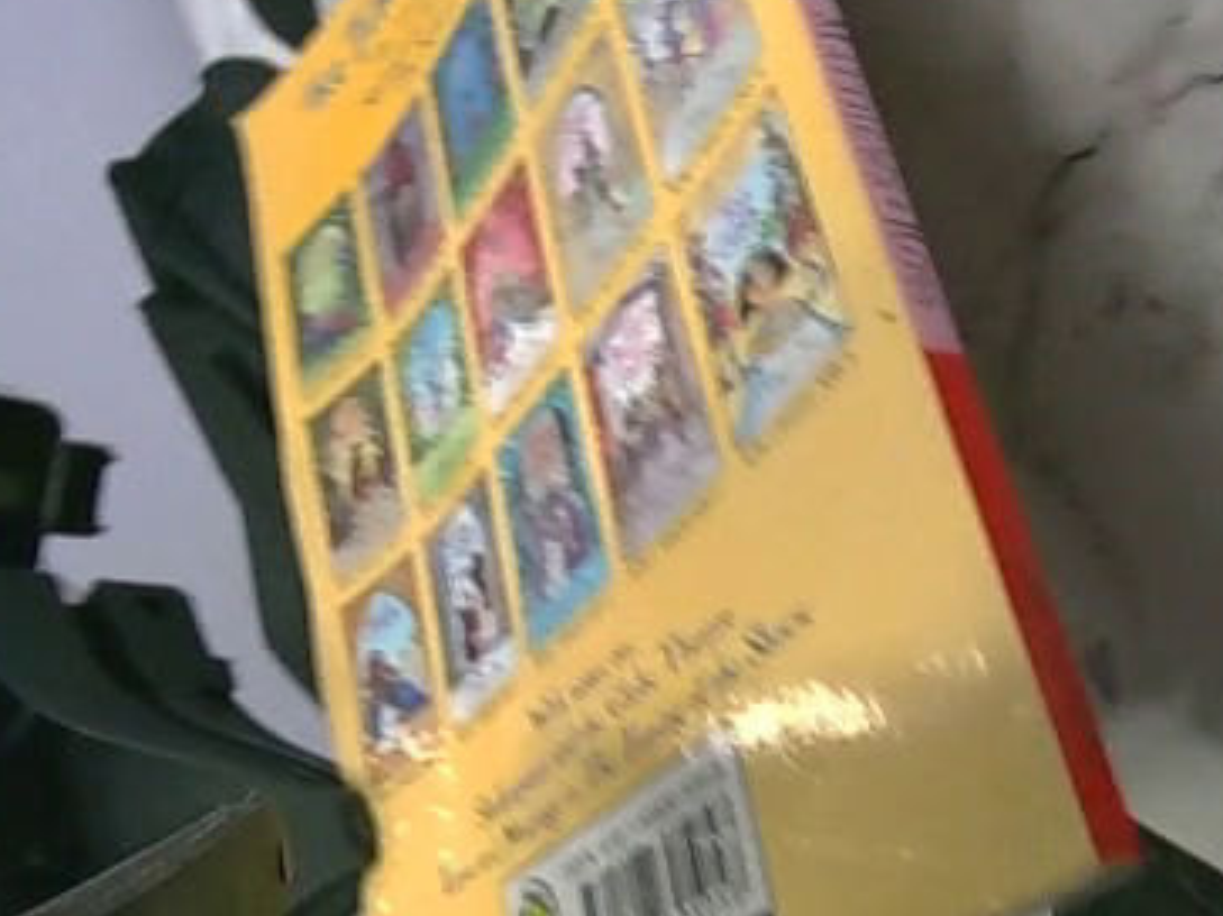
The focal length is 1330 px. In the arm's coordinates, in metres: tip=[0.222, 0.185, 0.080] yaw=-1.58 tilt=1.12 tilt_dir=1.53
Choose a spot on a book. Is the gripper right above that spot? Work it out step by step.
Book: at (712, 715)
Spot straight below the gripper: (666, 832)
Error right in the picture ≈ 0.003 m
Error up in the picture ≈ 0.021 m
Picture right, in the arm's axes = (cos(yaw), sin(yaw)) = (cos(-1.58), sin(-1.58)) = (-0.009, -1.000)
Picture up, in the arm's axes = (-sin(yaw), cos(yaw)) = (1.000, -0.009)
Move = error right * picture right + error up * picture up = 0.003 * (-0.009, -1.000) + 0.021 * (1.000, -0.009) = (0.021, -0.003) m
Goal = tip + move = (0.222, 0.185) + (0.021, -0.003) = (0.243, 0.182) m
Distance to move = sqrt(0.021^2 + (-0.003)^2) = 0.021 m
Lined up (within 0.02 m)? 0.021 >= 0.02, so no
